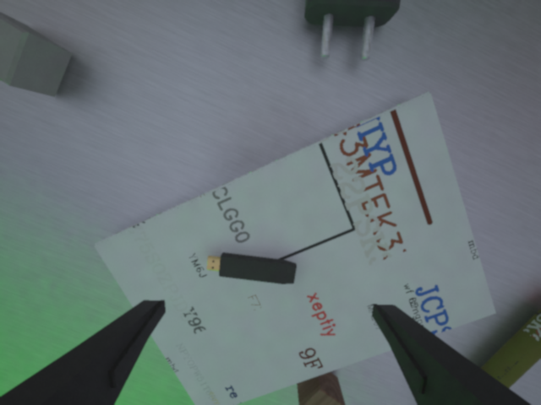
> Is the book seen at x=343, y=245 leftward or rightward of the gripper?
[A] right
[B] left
A
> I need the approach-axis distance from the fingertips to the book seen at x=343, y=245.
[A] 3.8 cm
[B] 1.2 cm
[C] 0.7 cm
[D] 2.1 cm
A
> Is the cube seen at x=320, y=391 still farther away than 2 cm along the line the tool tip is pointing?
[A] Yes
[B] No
A
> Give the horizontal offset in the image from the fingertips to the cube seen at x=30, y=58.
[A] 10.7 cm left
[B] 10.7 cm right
A
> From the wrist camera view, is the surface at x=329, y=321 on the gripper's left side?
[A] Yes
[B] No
B
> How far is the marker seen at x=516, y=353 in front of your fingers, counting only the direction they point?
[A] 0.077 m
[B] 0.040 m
B
